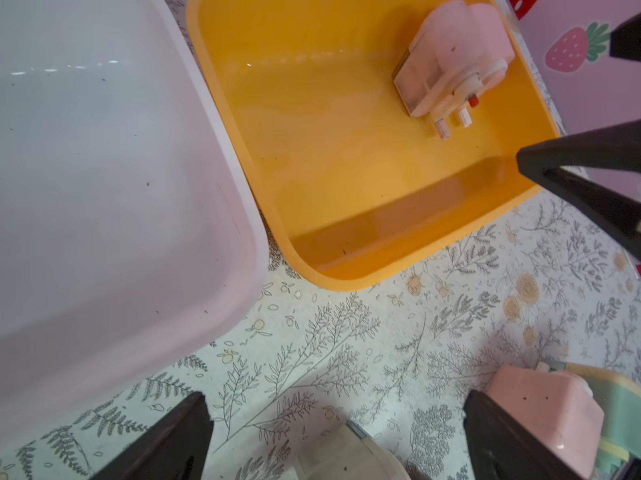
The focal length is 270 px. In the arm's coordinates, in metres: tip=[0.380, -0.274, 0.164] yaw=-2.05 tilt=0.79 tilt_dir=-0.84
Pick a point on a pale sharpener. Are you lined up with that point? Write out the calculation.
Pale sharpener: pixel (341, 453)
Where the gripper would land if lowered straight down: (283, 353)
Gap right in the picture ≈ 0.040 m
Gap up in the picture ≈ -0.062 m
Picture right, in the arm's axes = (cos(yaw), sin(yaw)) = (cos(-2.05), sin(-2.05)) = (-0.461, -0.887)
Picture up, in the arm's axes = (-sin(yaw), cos(yaw)) = (0.887, -0.461)
Move = gap right × picture right + gap up × picture up = 0.040 × (-0.461, -0.887) + (-0.062) × (0.887, -0.461) = (-0.073, -0.007) m
Target = tip + move = (0.380, -0.274) + (-0.073, -0.007) = (0.307, -0.281) m
Length of the move = √((-0.073)² + (-0.007)²) = 0.073 m
Lined up (within 0.02 m)? 0.073 ≥ 0.02, so no
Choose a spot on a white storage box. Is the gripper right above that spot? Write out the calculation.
White storage box: pixel (90, 187)
Where the gripper would land if lowered straight down: (283, 353)
Gap right in the picture ≈ -0.152 m
Gap up in the picture ≈ 0.117 m
Picture right, in the arm's axes = (cos(yaw), sin(yaw)) = (cos(-2.05), sin(-2.05)) = (-0.461, -0.887)
Picture up, in the arm's axes = (-sin(yaw), cos(yaw)) = (0.887, -0.461)
Move = gap right × picture right + gap up × picture up = -0.152 × (-0.461, -0.887) + 0.117 × (0.887, -0.461) = (0.174, 0.081) m
Target = tip + move = (0.380, -0.274) + (0.174, 0.081) = (0.554, -0.193) m
Length of the move = √(0.174² + 0.081²) = 0.192 m
Lined up (within 0.02 m)? 0.192 ≥ 0.02, so no
